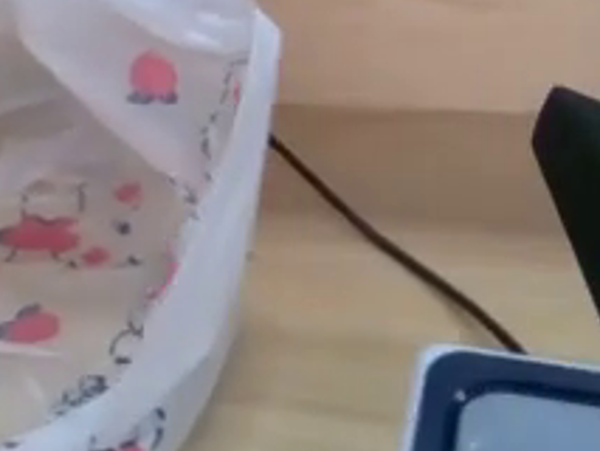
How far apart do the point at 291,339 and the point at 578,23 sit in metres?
0.273

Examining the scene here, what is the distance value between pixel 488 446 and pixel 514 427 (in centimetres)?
1.0

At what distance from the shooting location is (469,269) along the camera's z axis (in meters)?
0.457

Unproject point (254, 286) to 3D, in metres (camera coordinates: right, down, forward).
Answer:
(-0.024, 0.029, 0.447)

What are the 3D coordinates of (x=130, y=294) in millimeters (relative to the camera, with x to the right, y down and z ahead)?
(-82, 33, 436)

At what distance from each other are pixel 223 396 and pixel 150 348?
0.221 ft

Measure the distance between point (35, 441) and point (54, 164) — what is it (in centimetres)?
24.3

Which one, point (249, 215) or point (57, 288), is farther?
point (57, 288)

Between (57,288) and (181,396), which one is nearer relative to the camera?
(181,396)

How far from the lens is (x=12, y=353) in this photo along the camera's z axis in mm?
403

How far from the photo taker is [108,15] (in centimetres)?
40.6

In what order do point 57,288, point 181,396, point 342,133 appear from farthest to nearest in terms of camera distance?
point 342,133, point 57,288, point 181,396

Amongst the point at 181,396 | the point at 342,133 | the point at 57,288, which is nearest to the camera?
the point at 181,396

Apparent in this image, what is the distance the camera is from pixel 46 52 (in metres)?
0.435

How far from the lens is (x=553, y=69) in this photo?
0.577 metres

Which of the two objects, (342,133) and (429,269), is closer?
(429,269)

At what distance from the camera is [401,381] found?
39.2cm

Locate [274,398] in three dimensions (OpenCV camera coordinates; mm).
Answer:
(-13, 70, 383)

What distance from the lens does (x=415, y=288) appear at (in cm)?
44.5

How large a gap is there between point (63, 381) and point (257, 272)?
11.4cm

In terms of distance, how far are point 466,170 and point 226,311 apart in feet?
0.789

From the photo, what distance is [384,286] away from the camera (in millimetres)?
447

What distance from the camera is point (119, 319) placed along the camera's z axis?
1.386 ft
